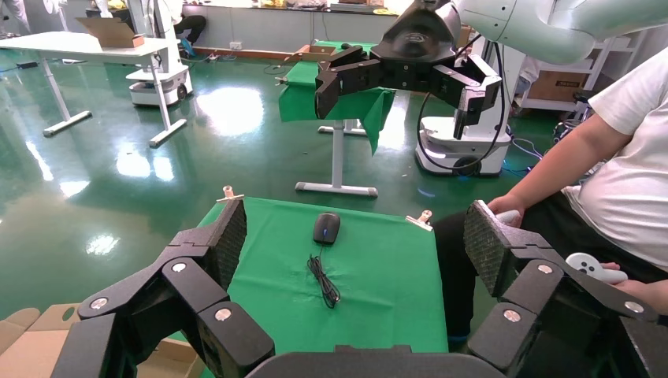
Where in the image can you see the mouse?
(327,227)

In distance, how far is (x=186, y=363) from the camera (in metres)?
0.567
